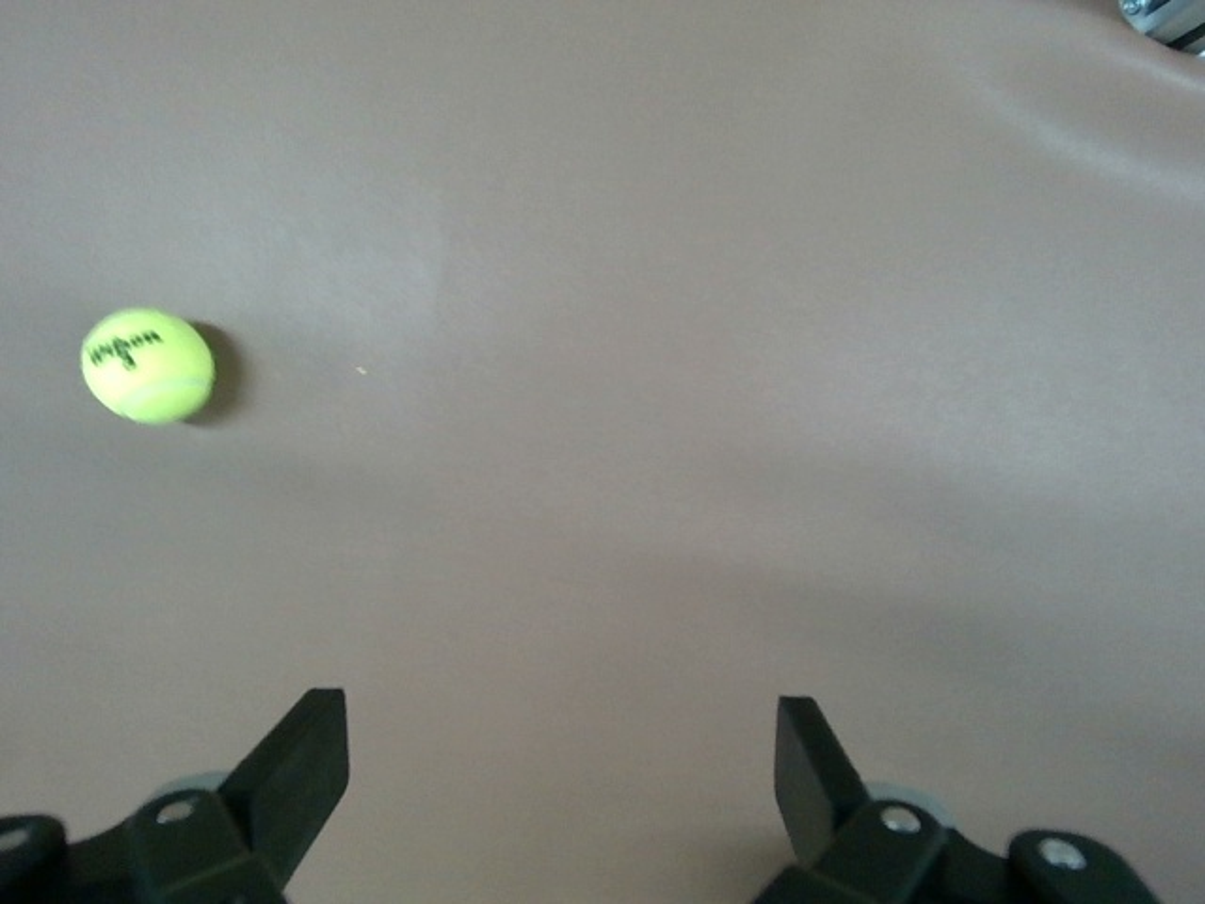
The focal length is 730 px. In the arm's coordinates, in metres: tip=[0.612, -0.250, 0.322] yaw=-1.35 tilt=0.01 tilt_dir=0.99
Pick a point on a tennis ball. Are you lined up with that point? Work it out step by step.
Tennis ball: at (147, 366)
Where the gripper would land: (595, 511)
Error right in the image ≈ -0.259 m
Error up in the image ≈ 0.100 m
Image right, in the arm's axes = (cos(yaw), sin(yaw)) = (cos(-1.35), sin(-1.35)) = (0.219, -0.976)
Image up, in the arm's axes = (-sin(yaw), cos(yaw)) = (0.976, 0.219)
Move = error right × image right + error up × image up = -0.259 × (0.219, -0.976) + 0.100 × (0.976, 0.219) = (0.041, 0.275) m
New position = tip + move = (0.612, -0.250) + (0.041, 0.275) = (0.653, 0.025) m
Length of the move = √(0.041² + 0.275²) = 0.278 m
Lined up (within 0.02 m)? 0.278 ≥ 0.02, so no
